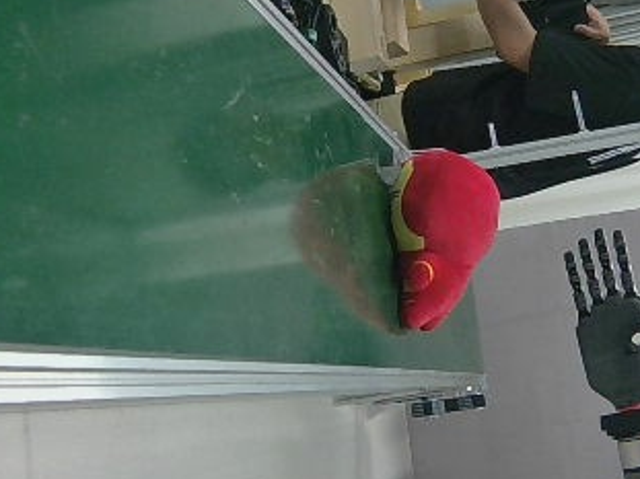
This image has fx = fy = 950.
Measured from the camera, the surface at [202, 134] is 539 millimetres away.
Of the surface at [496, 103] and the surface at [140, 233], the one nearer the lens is the surface at [140, 233].
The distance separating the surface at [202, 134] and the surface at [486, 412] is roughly 1294 millimetres.
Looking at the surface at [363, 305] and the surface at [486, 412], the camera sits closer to the surface at [363, 305].
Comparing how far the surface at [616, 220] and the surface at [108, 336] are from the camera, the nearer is the surface at [108, 336].
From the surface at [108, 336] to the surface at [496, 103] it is 1712 millimetres.
